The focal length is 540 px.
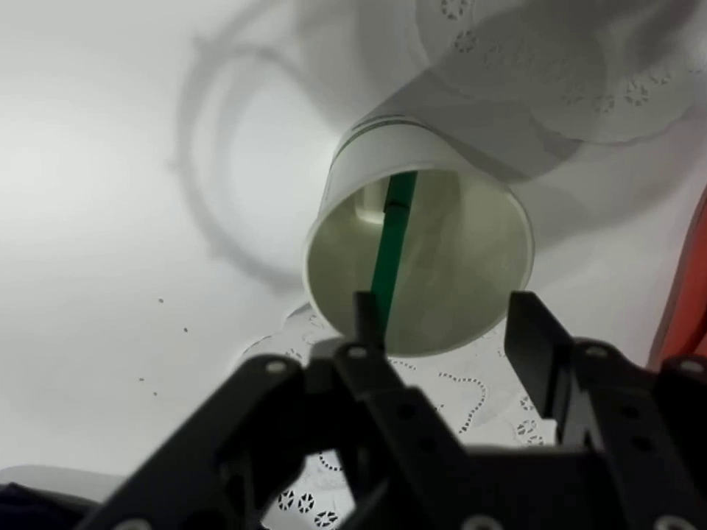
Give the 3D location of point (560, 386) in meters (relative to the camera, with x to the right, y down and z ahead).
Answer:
(0.050, 0.029, 0.132)

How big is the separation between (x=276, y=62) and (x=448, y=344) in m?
0.160

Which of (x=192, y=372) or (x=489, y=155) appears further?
(x=192, y=372)

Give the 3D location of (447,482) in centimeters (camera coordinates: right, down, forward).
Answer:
(1.3, 3.1, 7.8)

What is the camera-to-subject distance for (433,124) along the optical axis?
288mm

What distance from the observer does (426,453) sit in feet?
0.283

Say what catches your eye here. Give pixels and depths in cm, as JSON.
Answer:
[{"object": "pen", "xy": [392, 244], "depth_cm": 22.7}]

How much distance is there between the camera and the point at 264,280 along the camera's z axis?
331mm

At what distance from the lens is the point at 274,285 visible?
0.333 m

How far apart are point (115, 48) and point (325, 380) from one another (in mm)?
215

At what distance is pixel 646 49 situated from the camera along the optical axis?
0.908 feet

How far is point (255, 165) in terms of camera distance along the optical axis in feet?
0.958

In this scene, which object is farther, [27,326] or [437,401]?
[437,401]

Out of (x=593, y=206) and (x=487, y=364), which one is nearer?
(x=593, y=206)

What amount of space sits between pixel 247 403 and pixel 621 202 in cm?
28.8

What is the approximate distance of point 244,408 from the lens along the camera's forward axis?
10.4cm

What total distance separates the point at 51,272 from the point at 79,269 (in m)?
0.017

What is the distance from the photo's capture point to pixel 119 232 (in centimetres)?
30.6
